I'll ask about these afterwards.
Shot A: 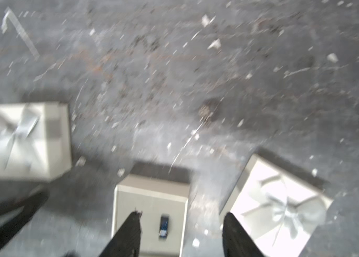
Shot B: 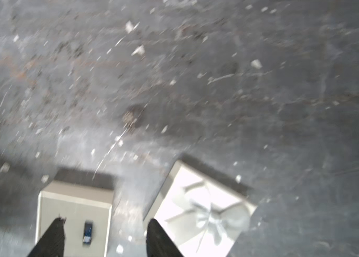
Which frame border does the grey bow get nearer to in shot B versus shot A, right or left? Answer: left
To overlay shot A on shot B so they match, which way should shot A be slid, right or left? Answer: left
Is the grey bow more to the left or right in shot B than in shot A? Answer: left
